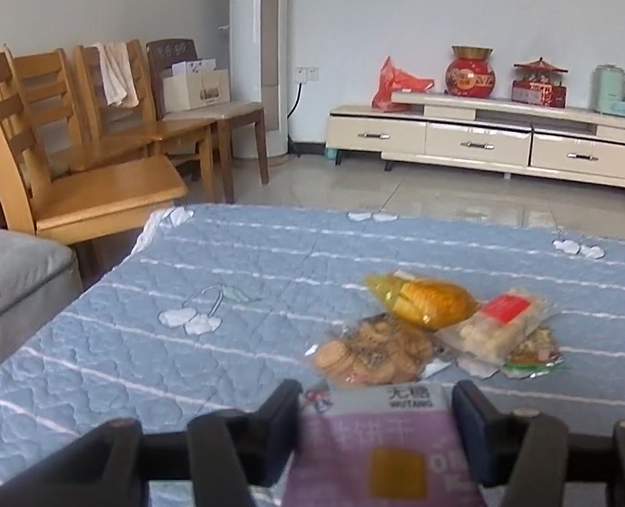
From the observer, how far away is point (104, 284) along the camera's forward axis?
0.489m

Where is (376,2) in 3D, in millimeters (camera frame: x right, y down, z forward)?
(321, -1435, 2536)

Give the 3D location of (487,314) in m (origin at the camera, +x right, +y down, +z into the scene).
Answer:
(0.125, 0.043, 0.334)

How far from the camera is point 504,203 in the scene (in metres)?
2.217

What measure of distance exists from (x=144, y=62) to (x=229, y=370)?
2036mm

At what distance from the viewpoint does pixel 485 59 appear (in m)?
2.416

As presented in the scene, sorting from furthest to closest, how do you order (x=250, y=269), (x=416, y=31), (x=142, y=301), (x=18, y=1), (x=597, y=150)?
(x=416, y=31), (x=597, y=150), (x=18, y=1), (x=250, y=269), (x=142, y=301)

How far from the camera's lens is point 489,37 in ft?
7.877

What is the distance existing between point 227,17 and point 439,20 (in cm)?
124.8

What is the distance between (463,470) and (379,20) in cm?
284.7

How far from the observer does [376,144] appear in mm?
2645

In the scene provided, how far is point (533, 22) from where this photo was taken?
2.277 m

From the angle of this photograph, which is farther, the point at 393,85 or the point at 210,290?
the point at 393,85

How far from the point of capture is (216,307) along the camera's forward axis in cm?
43.8

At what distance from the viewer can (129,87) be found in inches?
76.85

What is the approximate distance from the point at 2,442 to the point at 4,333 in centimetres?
42.3

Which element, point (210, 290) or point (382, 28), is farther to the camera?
point (382, 28)

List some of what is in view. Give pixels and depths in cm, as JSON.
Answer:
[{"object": "tall white air conditioner", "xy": [260, 27], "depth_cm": 252.3}, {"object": "purple packet", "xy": [379, 463], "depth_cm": 10.5}, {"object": "towel", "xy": [117, 73], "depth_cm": 189.2}, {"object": "cream TV cabinet", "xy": [522, 144], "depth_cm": 234.6}]
